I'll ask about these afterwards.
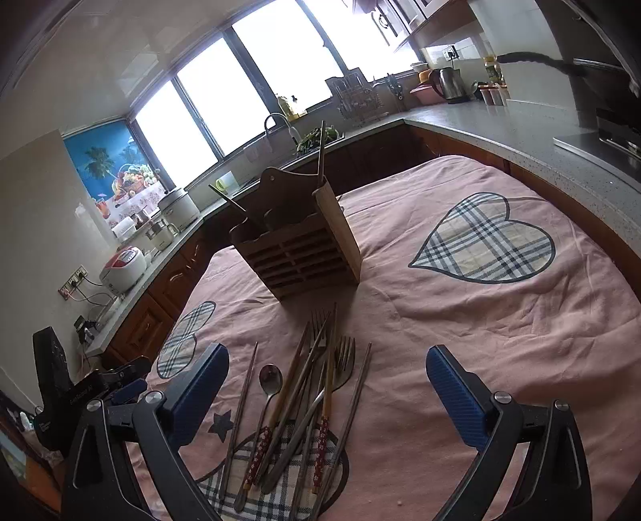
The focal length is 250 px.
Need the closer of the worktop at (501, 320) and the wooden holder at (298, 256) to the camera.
The worktop.
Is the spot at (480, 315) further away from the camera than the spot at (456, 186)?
Nope.
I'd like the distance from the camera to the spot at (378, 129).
113 centimetres.
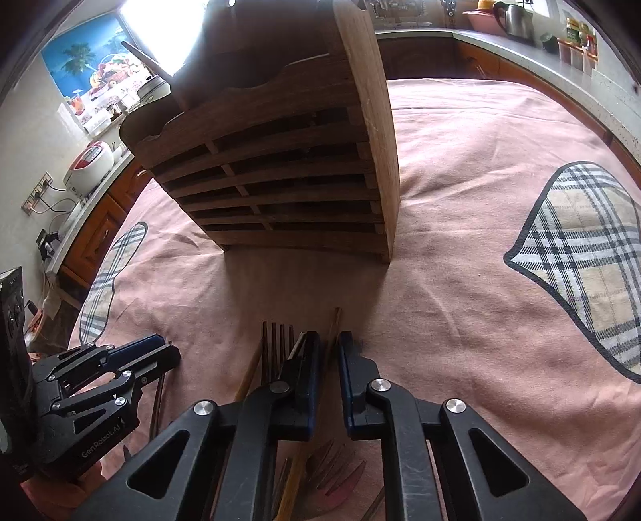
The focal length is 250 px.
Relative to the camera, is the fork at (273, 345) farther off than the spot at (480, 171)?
Nope.
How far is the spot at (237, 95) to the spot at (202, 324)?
15 centimetres.
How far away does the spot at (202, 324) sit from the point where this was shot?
16 centimetres.
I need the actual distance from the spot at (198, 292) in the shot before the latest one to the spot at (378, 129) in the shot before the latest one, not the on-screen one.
116 centimetres.
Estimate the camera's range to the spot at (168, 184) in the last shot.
13 centimetres.
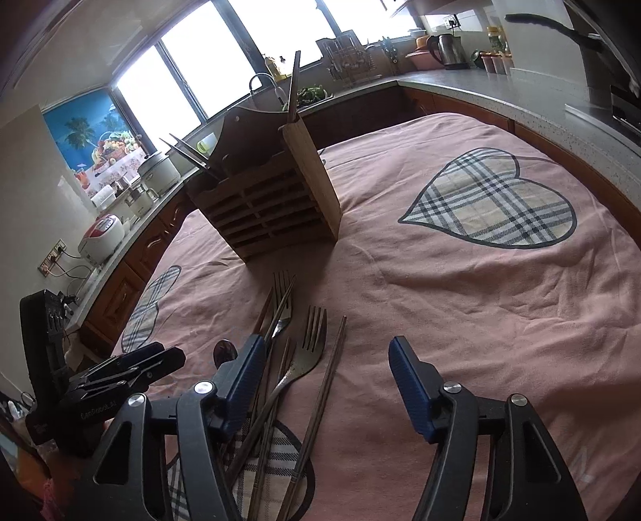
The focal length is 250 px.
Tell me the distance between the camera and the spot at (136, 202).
120 centimetres.
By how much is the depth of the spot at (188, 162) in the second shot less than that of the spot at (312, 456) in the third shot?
2 centimetres.
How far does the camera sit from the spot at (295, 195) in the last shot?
24 centimetres.
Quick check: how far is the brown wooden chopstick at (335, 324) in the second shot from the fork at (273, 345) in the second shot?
4 centimetres.
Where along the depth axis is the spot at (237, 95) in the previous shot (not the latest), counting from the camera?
7 centimetres.
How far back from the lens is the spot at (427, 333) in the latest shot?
16 centimetres.
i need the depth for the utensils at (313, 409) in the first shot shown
21 centimetres.
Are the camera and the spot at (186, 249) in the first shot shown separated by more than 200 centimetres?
Nope.
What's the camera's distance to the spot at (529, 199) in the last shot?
18 centimetres.
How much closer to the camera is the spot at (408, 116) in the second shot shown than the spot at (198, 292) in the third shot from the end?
37 centimetres.
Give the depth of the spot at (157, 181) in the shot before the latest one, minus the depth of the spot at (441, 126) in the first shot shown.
-49 centimetres.
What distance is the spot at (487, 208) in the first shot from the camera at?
30 centimetres.
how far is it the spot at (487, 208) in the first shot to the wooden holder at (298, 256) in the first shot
29 centimetres.
